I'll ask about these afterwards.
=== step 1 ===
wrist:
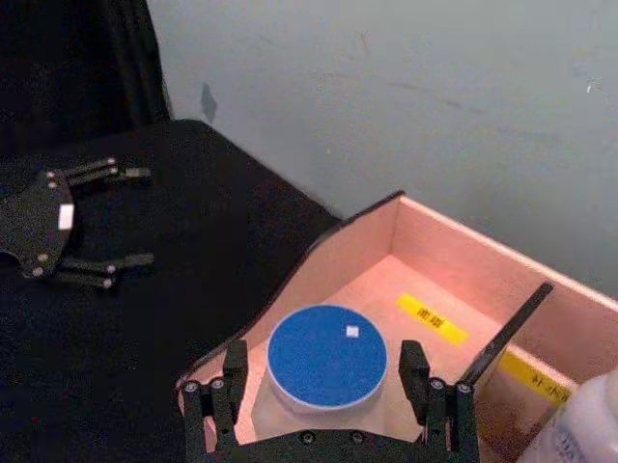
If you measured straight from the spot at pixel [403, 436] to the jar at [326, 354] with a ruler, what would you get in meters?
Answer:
0.087 metres
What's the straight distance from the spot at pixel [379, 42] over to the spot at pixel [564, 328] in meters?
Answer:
0.268 metres
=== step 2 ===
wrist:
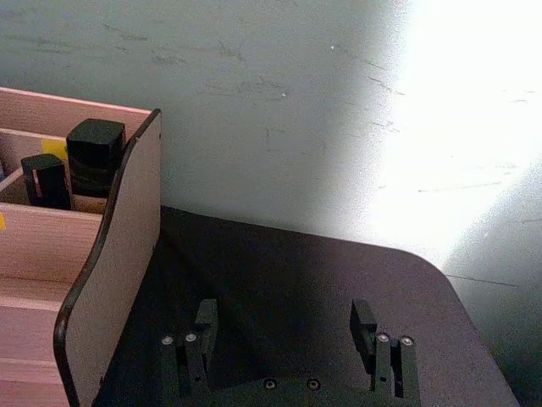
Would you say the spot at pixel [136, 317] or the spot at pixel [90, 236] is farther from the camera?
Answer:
the spot at pixel [136, 317]
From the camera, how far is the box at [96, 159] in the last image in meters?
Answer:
0.206 metres
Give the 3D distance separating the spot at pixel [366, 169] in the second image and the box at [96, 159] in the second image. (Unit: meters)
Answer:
0.276 metres
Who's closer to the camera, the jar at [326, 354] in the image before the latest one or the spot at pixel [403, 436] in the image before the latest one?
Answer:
the jar at [326, 354] in the image before the latest one
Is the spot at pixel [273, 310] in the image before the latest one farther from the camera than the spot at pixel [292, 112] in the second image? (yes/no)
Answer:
no
